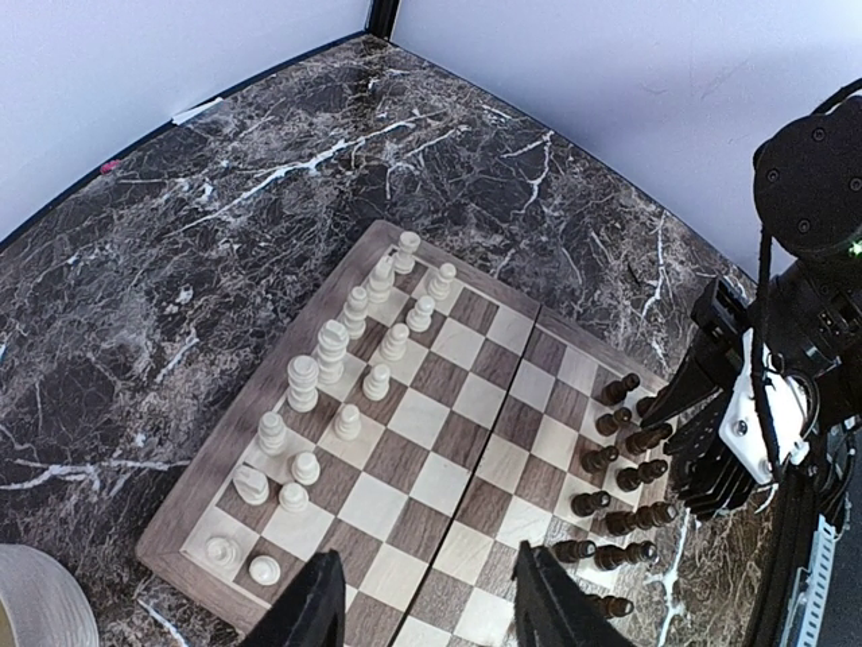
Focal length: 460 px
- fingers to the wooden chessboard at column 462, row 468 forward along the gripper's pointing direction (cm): 14.7
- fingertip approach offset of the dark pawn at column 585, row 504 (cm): 13.2
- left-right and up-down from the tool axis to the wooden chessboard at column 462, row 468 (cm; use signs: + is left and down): [-2.2, 9.9]
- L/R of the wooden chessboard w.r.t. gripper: right
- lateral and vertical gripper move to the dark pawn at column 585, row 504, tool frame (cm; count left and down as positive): [-10.0, 12.1]
